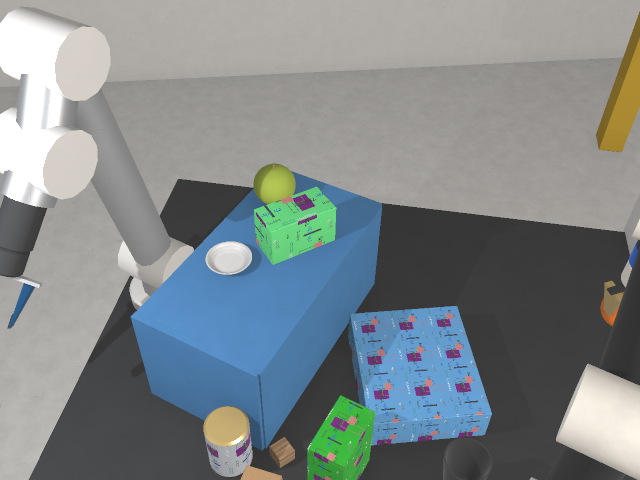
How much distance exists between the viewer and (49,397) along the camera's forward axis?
2355mm

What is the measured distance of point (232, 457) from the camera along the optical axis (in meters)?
1.13

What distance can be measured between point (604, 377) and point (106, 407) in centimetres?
89.4

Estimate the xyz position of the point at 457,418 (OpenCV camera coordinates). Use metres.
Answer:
(0.235, 0.305, 1.186)

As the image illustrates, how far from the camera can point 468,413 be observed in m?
1.19

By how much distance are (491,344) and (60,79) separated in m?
0.93

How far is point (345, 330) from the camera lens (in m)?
1.40

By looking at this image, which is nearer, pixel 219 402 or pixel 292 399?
pixel 219 402

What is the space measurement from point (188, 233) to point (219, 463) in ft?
2.01

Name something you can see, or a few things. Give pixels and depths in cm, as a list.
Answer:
- can (228, 440): 110.1 cm
- cube (282, 452): 117.3 cm

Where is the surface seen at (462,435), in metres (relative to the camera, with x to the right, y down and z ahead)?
(0.253, 0.347, 1.229)

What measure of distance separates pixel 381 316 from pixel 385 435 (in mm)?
235

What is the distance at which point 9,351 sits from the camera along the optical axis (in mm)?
2489

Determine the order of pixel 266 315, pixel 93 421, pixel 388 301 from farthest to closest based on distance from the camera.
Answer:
pixel 388 301 → pixel 93 421 → pixel 266 315

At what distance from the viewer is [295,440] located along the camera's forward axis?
1224 millimetres

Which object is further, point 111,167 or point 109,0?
point 109,0

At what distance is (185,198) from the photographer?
66.36 inches

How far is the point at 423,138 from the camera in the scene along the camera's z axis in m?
3.45
